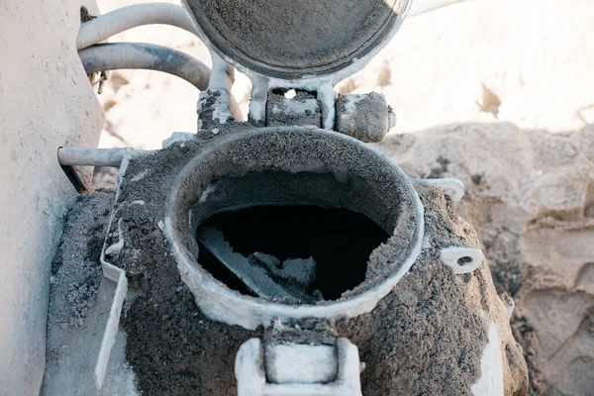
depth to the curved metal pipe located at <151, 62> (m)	1.37
